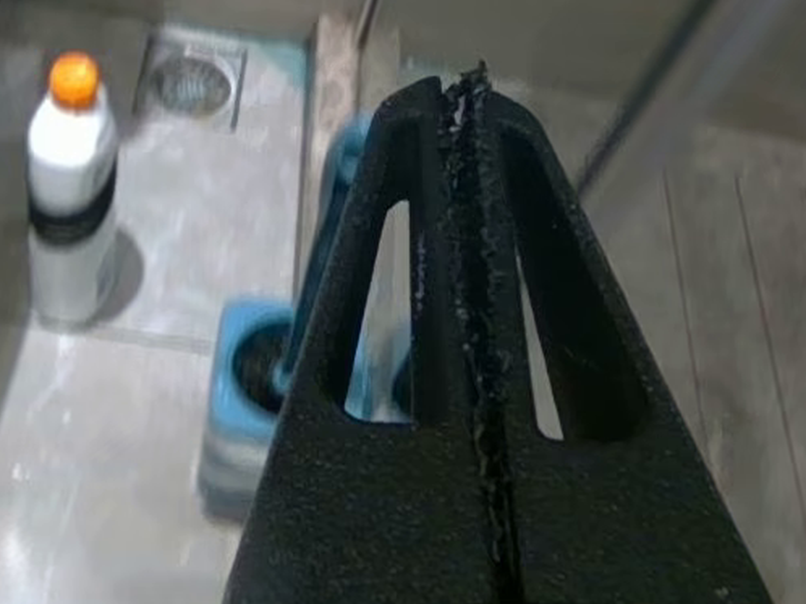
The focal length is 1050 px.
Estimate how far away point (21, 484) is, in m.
0.78
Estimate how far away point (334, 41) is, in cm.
104.5
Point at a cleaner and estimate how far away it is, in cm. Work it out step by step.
Position in the image: (75, 119)
Edge pixels: (28, 188), (114, 188)
Apparent span = 114 - 28 = 86 px
Real span ~ 5.9 cm
Depth = focal length * real span / apparent span = 1050 * 5.9 / 86 = 72.0 cm
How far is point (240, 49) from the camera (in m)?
1.06
